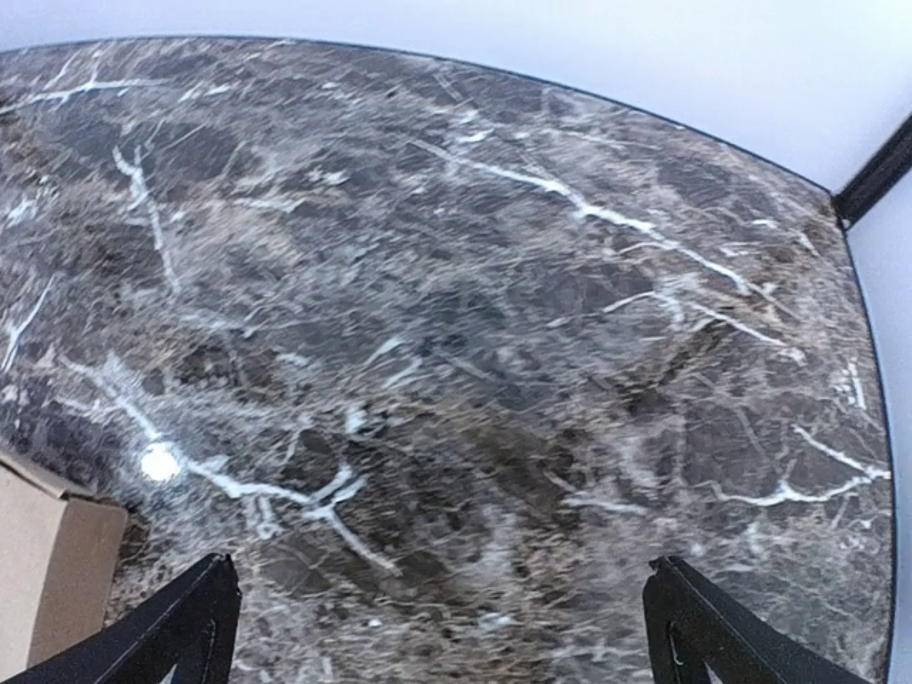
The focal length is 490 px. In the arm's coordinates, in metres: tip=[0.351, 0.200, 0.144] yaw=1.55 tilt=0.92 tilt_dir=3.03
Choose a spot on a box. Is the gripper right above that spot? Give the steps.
Box: at (61, 535)
Going straight down, the gripper lands at: (414, 580)
Error right in the picture ≈ -0.154 m
Error up in the picture ≈ 0.001 m
Picture right, in the arm's axes = (cos(yaw), sin(yaw)) = (cos(1.55), sin(1.55)) = (0.021, 1.000)
Picture up, in the arm's axes = (-sin(yaw), cos(yaw)) = (-1.000, 0.021)
Move = error right * picture right + error up * picture up = -0.154 * (0.021, 1.000) + 0.001 * (-1.000, 0.021) = (-0.004, -0.154) m
Goal = tip + move = (0.351, 0.200) + (-0.004, -0.154) = (0.347, 0.046) m
Length of the move = sqrt((-0.004)^2 + (-0.154)^2) = 0.154 m
Lined up (within 0.02 m)? 0.154 >= 0.02, so no
